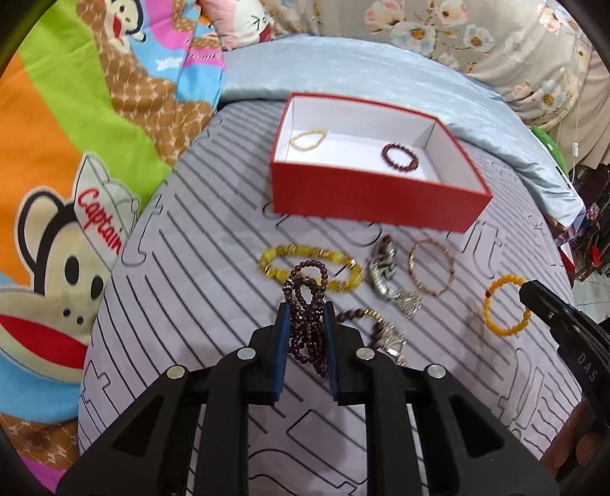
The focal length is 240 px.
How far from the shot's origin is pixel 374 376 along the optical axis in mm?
64

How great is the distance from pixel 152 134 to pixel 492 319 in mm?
519

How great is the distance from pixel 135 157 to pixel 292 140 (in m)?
0.216

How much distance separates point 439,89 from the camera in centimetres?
50.5

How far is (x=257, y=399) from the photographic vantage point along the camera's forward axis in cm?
6.5

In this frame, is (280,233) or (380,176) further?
(280,233)

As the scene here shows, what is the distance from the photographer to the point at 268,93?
36.7 cm

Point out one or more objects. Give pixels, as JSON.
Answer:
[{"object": "purple bead string", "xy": [307, 301]}]

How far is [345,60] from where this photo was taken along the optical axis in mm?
533

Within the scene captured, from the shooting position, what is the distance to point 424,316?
18.4cm

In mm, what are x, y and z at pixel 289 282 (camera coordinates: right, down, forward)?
(-9, 20, 132)

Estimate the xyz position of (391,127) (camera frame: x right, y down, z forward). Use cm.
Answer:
(13.2, -18.5, 30.9)

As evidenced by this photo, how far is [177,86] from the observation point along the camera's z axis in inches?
12.53

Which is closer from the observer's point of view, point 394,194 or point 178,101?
point 394,194

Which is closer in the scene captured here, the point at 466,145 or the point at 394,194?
the point at 394,194

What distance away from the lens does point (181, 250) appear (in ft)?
0.663

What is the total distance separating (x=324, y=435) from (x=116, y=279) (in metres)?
0.235

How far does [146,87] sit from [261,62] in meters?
0.335
